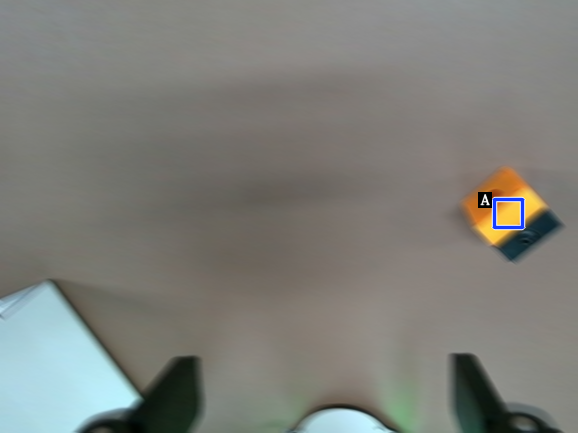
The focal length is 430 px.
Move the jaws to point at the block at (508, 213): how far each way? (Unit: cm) 18.2 to the right and 1.5 up
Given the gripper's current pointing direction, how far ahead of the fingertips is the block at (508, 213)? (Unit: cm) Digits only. 30.2
